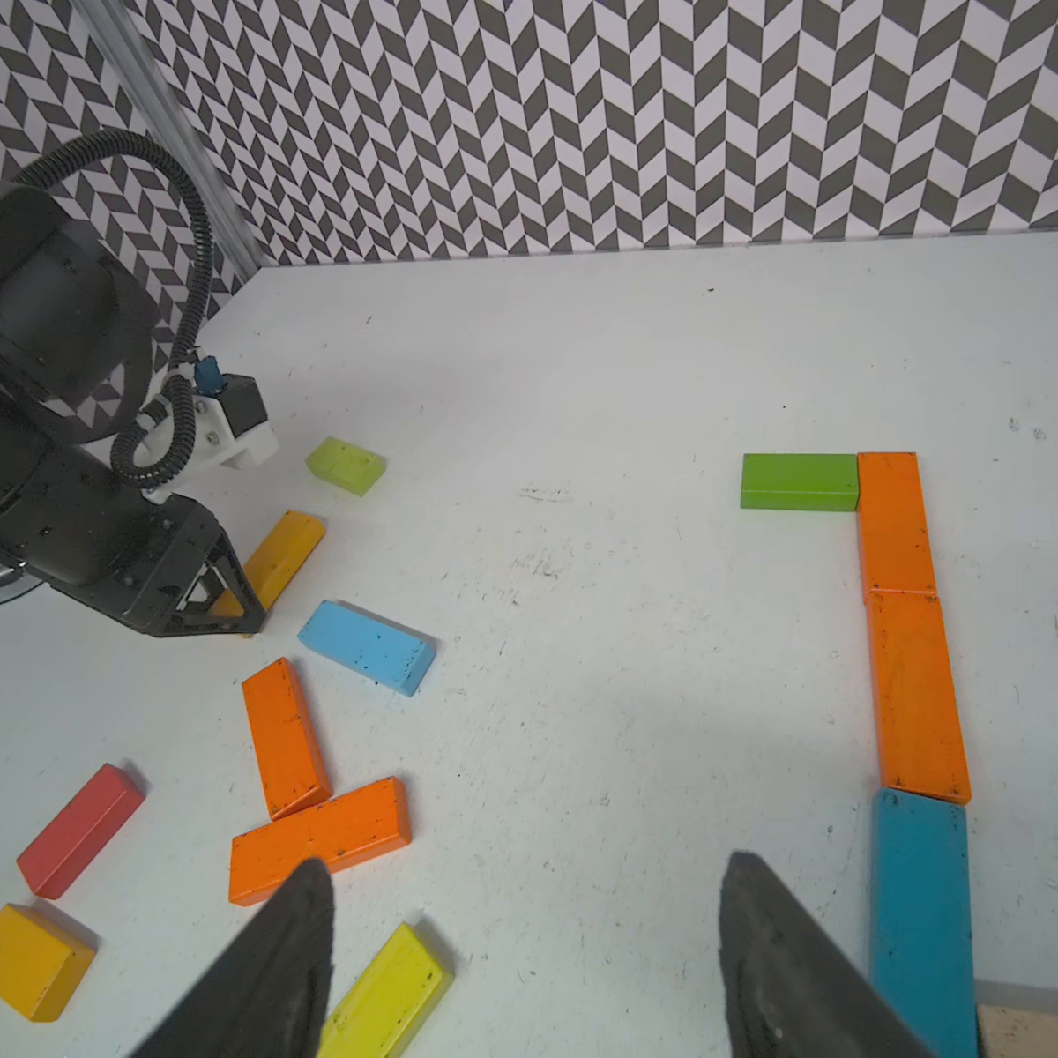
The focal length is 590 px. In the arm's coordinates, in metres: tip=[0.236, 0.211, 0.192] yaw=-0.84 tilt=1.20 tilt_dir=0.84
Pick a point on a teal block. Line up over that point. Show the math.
Teal block: at (920, 898)
Spot straight below the gripper: (635, 1014)
Error right in the picture ≈ 0.107 m
Error up in the picture ≈ 0.028 m
Picture right, in the arm's axes = (cos(yaw), sin(yaw)) = (cos(-0.84), sin(-0.84)) = (0.667, -0.745)
Picture up, in the arm's axes = (-sin(yaw), cos(yaw)) = (0.745, 0.667)
Move = error right * picture right + error up * picture up = 0.107 * (0.667, -0.745) + 0.028 * (0.745, 0.667) = (0.092, -0.061) m
Goal = tip + move = (0.236, 0.211) + (0.092, -0.061) = (0.328, 0.150) m
Distance to move = sqrt(0.092^2 + (-0.061)^2) = 0.110 m
Lined up to begin with (within 0.02 m)? 0.110 >= 0.02, so no
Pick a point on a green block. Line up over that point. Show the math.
Green block: at (800, 481)
Spot straight below the gripper: (635, 1014)
Error right in the picture ≈ 0.125 m
Error up in the picture ≈ 0.218 m
Picture right, in the arm's axes = (cos(yaw), sin(yaw)) = (cos(-0.84), sin(-0.84)) = (0.667, -0.745)
Picture up, in the arm's axes = (-sin(yaw), cos(yaw)) = (0.745, 0.667)
Move = error right * picture right + error up * picture up = 0.125 * (0.667, -0.745) + 0.218 * (0.745, 0.667) = (0.246, 0.052) m
Goal = tip + move = (0.236, 0.211) + (0.246, 0.052) = (0.482, 0.263) m
Distance to move = sqrt(0.246^2 + 0.052^2) = 0.251 m
Lined up to begin with (within 0.02 m)? 0.251 >= 0.02, so no
